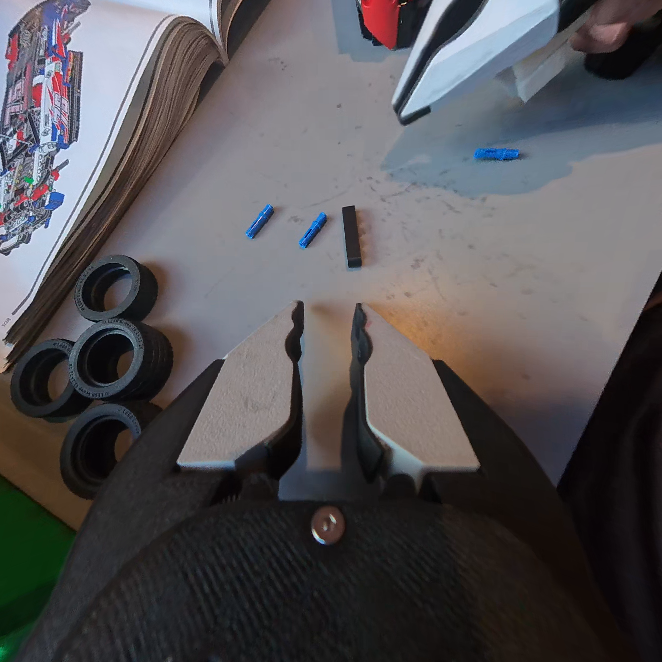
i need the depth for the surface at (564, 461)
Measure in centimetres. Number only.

12.6

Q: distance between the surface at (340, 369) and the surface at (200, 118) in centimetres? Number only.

21.4

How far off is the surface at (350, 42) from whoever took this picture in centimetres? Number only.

20.8

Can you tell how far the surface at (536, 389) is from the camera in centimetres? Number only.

13.5

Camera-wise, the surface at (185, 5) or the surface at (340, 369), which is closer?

surface at (340, 369)

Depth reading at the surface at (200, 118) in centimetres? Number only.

20.6

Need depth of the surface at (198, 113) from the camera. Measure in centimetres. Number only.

20.8

